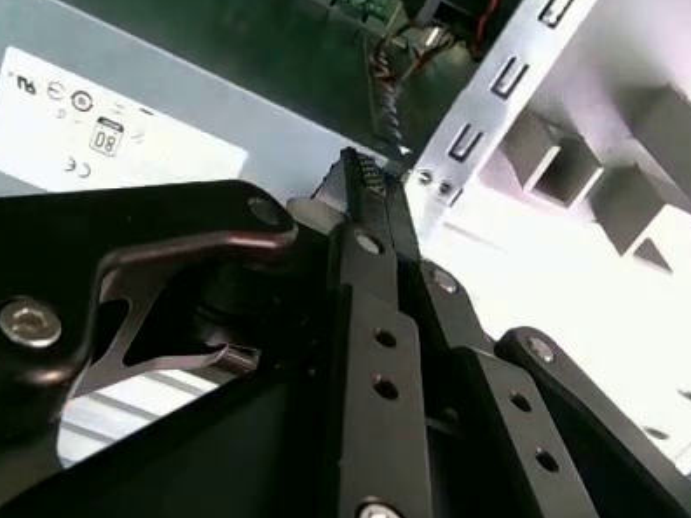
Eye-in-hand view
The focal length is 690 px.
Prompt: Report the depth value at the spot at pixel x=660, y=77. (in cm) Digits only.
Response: 35.7

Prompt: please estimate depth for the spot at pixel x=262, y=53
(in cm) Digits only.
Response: 23.8

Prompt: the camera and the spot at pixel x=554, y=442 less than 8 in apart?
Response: Yes

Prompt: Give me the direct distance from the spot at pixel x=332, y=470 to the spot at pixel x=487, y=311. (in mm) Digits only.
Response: 388

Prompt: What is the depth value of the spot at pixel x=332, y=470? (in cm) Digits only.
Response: 7.0

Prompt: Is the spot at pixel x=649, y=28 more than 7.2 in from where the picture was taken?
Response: Yes

